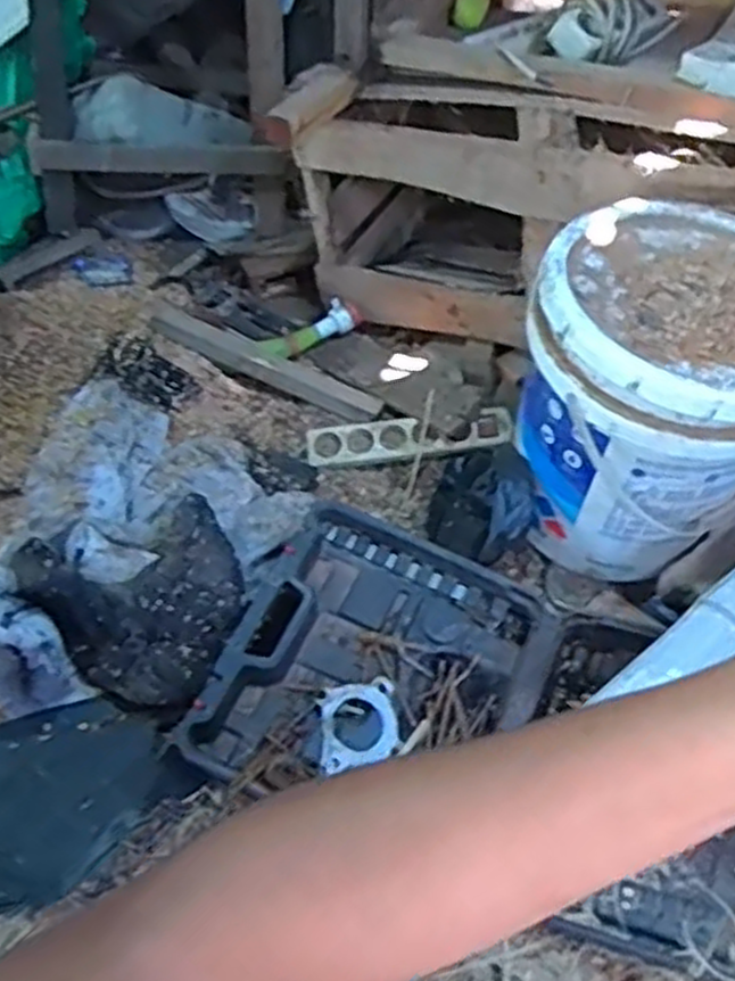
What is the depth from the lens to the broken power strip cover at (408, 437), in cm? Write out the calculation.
Edges: (306, 451), (512, 427)
True size across the line of sight ≈ 27.6 cm
Size in pixels = √((512 − 306)² + (451 − 427)²) = 207 px
Focal length ≈ 900 px
Distance = focal length × true size ÷ size in pixels = 900 × 27.6 ÷ 207 = 120.0 cm
